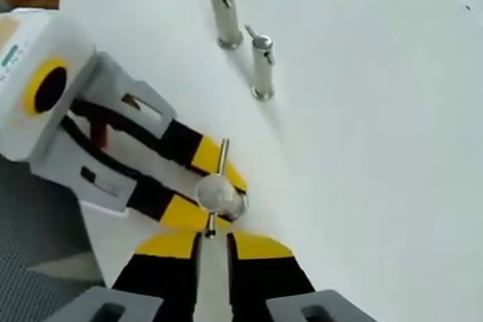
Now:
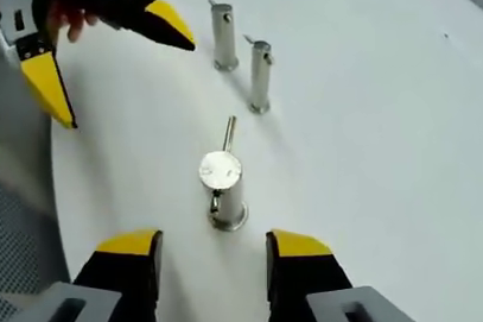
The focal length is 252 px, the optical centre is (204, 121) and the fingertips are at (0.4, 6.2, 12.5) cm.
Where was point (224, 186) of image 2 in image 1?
[217, 209]
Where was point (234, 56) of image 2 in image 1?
[238, 32]
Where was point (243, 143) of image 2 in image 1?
[245, 135]
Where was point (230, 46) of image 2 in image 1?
[233, 26]
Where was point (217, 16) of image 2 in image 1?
out of view
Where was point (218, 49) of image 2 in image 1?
[220, 28]
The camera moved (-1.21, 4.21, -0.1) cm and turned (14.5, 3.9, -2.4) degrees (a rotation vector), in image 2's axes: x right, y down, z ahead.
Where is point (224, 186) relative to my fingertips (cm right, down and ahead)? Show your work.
In image 1: (217, 209)
Lens distortion: small
Corrected for the turn = (217, 209) rotated by (-14.5, -3.9, 2.4) degrees = (195, 289)
Shift in y = 289 - 186 = 103 px
Pixels from centre = 289 - 121 = 168 px
Depth = (focal length * move down - pixels from centre * move ahead) / shift = (252 * 4.21 - 168 * (-0.1)) / 103 = (1060.92 - (-16.8)) / 103 = 1077.72 / 103 = 10.5 cm
Right of the camera = (x - centre x) * depth / focal length = (224 - 204) * 10.5 / 252 = 0.8 cm
Down from the camera = (y - centre y) * depth / focal length = (186 - 121) * 10.5 / 252 = 2.7 cm
From the fingertips = (right, down, depth) - fingertips = (0.8, 2.7, 10.5) - (0.4, 6.2, 12.5) = (0.4, -3.5, -2.0) cm
Between the fingers? no
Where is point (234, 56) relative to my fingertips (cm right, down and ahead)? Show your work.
In image 1: (238, 32)
Lens distortion: small
Corrected for the turn = (238, 32) rotated by (-14.5, -3.9, 2.4) degrees = (221, 101)
Shift in y = 101 - 56 = 45 px
Pixels from centre = 101 - 121 = -20 px
Depth = (focal length * move down - pixels from centre * move ahead) / shift = (252 * 4.21 - (-20) * (-0.1)) / 45 = (1060.92 - 2) / 45 = 1058.92 / 45 = 23.5 cm
Right of the camera ≈ 2.8 cm
Down from the camera ≈ -6.3 cm
From the fingertips = (right, down, depth) - fingertips = (2.8, -6.3, 23.5) - (0.4, 6.2, 12.5) = (2.4, -12.5, 11.0) cm
Between the fingers? no
